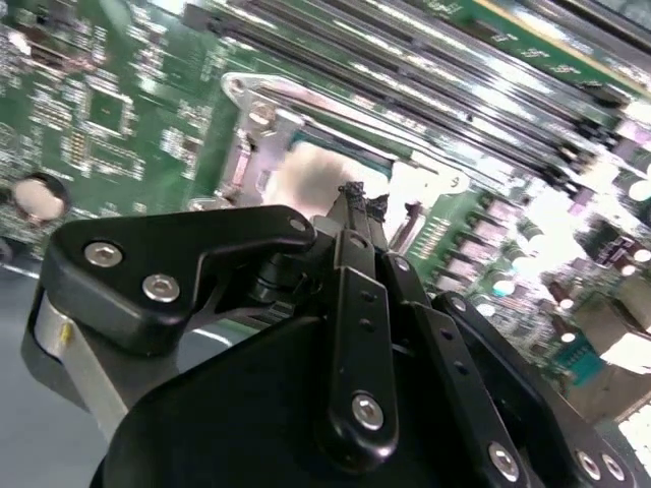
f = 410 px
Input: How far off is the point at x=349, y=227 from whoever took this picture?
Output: I'd estimate 0.13 meters.
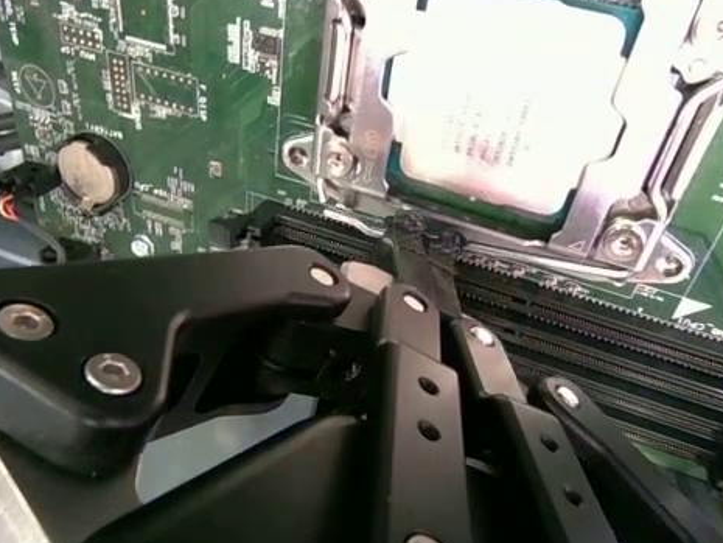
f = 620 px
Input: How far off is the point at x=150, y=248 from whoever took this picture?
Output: I'd estimate 0.20 meters.
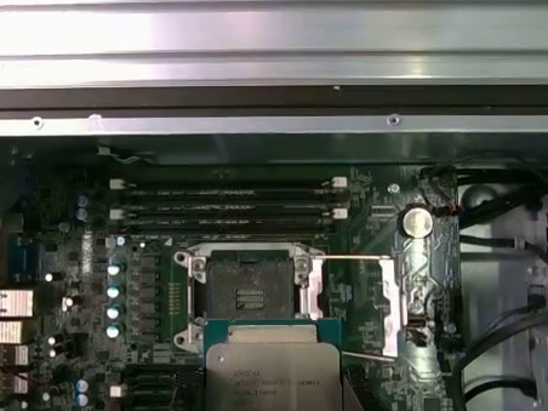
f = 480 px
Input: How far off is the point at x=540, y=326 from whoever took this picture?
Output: I'd estimate 0.27 meters.
